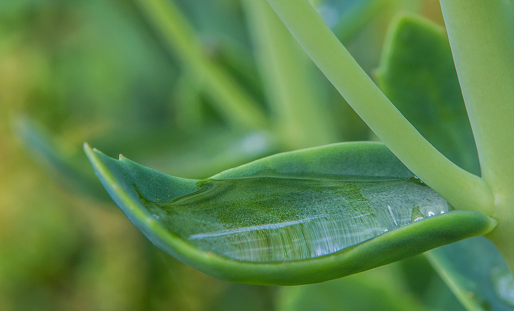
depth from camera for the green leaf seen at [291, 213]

0.085 m

